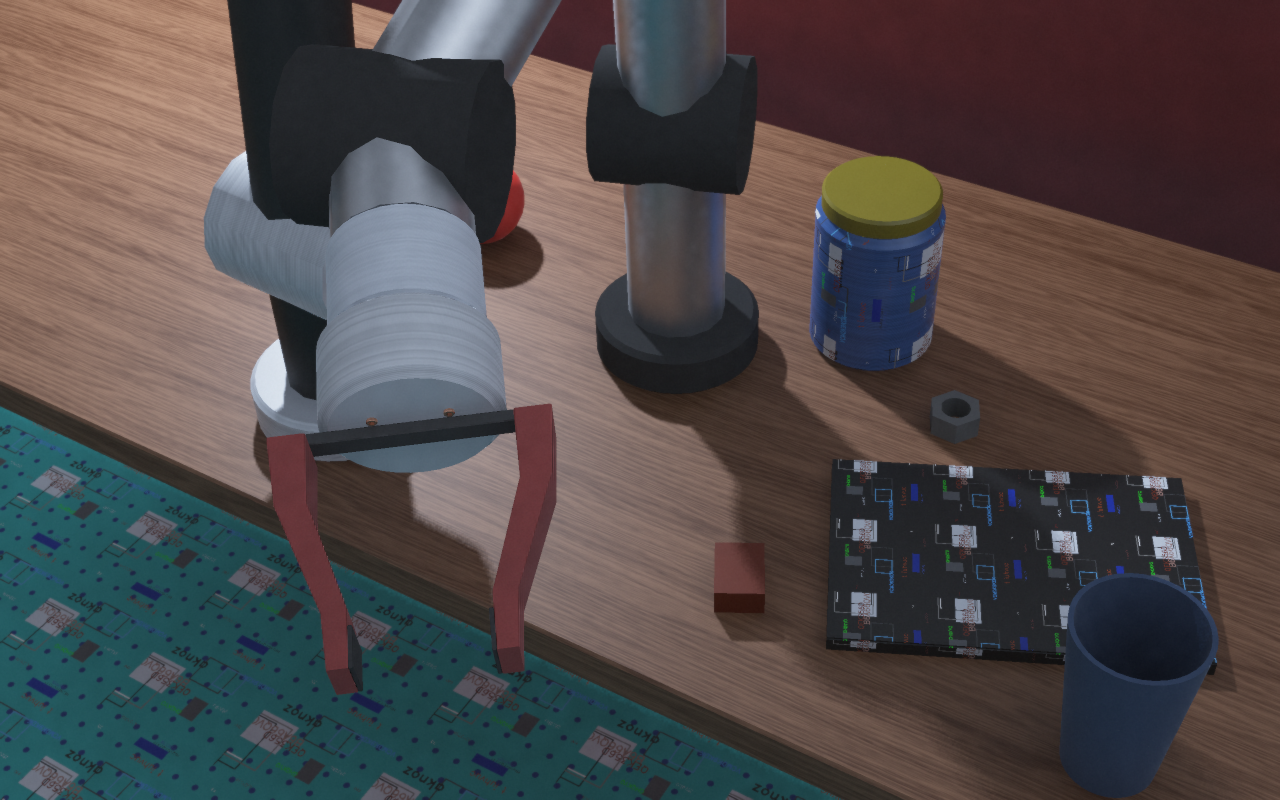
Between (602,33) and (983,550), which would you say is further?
(602,33)

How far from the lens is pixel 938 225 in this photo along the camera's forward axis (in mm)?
1125

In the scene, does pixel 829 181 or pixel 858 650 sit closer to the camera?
pixel 858 650

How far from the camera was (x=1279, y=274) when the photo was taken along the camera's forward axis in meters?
1.259

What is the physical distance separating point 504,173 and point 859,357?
1.336ft

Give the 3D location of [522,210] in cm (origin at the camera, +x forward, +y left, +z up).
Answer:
(129.9, 9.3, 14.9)

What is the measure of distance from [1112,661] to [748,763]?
1150mm

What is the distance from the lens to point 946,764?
933 millimetres

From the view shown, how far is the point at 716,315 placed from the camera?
1.174 meters

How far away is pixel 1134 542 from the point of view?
1042 millimetres

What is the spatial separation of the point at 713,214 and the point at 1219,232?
1.670ft

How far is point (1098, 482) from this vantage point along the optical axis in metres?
1.083

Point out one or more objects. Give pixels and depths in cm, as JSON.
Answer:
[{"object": "book", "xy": [989, 554], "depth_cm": 103.8}, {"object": "nut", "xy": [957, 409], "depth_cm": 114.5}]

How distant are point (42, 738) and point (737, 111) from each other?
145.8 centimetres

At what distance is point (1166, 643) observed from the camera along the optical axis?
0.898 meters

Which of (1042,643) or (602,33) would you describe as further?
(602,33)

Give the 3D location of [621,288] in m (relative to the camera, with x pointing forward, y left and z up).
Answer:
(1.211, 0.014, 0.082)

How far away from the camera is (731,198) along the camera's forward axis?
1354mm
